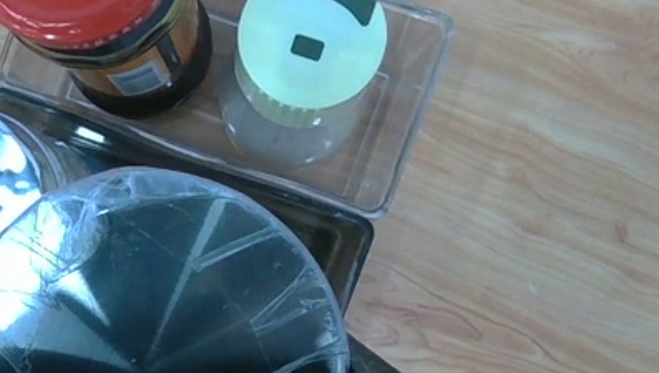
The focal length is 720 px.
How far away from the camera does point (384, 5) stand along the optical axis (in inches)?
13.73

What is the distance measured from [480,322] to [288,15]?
0.595 feet

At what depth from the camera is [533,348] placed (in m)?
0.346

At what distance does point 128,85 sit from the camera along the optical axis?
26.6 cm

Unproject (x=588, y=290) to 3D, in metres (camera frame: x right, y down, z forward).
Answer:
(0.114, 0.049, 0.350)

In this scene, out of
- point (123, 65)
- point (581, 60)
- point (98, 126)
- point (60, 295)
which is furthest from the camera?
point (581, 60)

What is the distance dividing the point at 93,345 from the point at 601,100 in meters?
0.297

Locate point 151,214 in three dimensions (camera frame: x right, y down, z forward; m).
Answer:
(-0.030, 0.005, 0.116)

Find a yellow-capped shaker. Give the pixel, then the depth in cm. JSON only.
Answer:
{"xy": [311, 43], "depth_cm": 23.2}

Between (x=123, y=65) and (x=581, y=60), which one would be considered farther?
(x=581, y=60)

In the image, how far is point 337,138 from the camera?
32.4cm

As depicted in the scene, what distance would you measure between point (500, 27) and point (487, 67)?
0.062 feet

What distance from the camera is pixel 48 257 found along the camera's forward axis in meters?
0.113

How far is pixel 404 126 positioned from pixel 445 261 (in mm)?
65

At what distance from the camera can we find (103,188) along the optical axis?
0.116m

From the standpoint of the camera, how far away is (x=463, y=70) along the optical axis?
1.152ft

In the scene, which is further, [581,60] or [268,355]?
[581,60]

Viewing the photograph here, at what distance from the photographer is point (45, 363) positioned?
0.111 m

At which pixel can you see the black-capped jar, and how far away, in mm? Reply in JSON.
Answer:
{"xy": [151, 358], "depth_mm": 114}

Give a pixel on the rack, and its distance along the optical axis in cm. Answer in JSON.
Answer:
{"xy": [412, 43], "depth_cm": 34.9}
